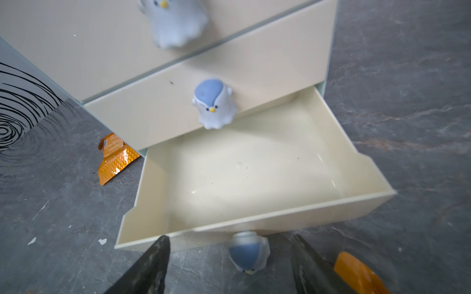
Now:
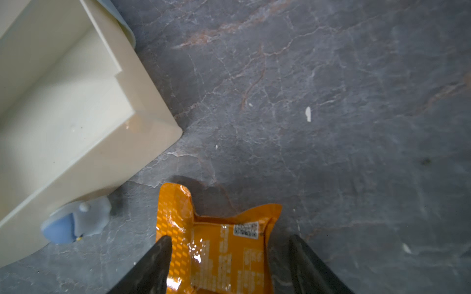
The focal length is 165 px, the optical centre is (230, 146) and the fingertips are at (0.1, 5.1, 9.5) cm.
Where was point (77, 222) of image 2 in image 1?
[259, 255]
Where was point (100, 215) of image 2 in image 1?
[265, 256]
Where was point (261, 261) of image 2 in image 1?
out of view
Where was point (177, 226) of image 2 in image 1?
out of view
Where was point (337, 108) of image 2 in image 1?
out of view
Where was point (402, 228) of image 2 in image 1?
out of view
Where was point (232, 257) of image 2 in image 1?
out of view
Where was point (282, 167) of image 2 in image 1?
out of view
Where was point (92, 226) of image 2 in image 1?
[260, 265]
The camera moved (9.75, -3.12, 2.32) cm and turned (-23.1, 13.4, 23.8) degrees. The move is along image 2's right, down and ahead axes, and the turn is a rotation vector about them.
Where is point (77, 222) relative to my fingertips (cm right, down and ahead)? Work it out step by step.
Match in image 1: (259, 255)
Lens distortion: small
Without the rotation = (259, 255) rotated by (23.1, -13.4, -23.8) degrees = (241, 166)
Disparity in x = 241 − 77 = 164 px
Pixels from centre = 241 − 230 = 11 px
Depth = (focal length × move right − pixels from centre × move ahead) ÷ disparity = (165 × 9.75 − 11 × 2.32) ÷ 164 = (1608.75 − 25.52) ÷ 164 = 1583.23 ÷ 164 = 9.7 cm
Right of the camera ≈ -9.1 cm
Down from the camera ≈ 4.2 cm
Offset = (right, down, depth) − fingertips = (-9.1, 4.2, 9.7) − (0.1, 5.1, 9.5) = (-9.2, -0.9, 0.2) cm
Between the fingers? no
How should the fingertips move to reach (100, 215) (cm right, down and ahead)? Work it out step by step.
Match in image 1: (265, 256)
Lens distortion: small
Without the rotation = (265, 256) rotated by (23.1, -13.4, -23.8) degrees = (246, 165)
Disparity in x = 246 − 100 = 146 px
Pixels from centre = 246 − 230 = 16 px
Depth = (focal length × move right − pixels from centre × move ahead) ÷ disparity = (165 × 9.75 − 16 × 2.32) ÷ 146 = (1608.75 − 37.12) ÷ 146 = 1571.63 ÷ 146 = 10.8 cm
Right of the camera ≈ -8.5 cm
Down from the camera ≈ 4.2 cm
Offset = (right, down, depth) − fingertips = (-8.5, 4.2, 10.8) − (0.1, 5.1, 9.5) = (-8.6, -0.9, 1.3) cm
Between the fingers? no
